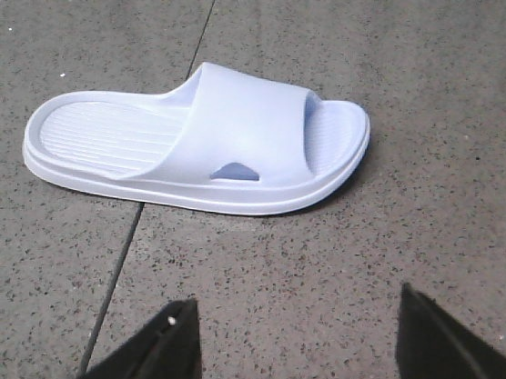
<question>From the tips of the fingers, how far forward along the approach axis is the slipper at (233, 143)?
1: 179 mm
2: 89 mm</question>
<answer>1</answer>
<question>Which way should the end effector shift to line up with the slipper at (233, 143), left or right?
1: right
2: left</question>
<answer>2</answer>
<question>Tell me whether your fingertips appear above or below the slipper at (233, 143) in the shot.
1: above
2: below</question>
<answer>2</answer>
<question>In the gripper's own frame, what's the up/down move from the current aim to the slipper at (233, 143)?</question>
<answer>up by 10 mm</answer>
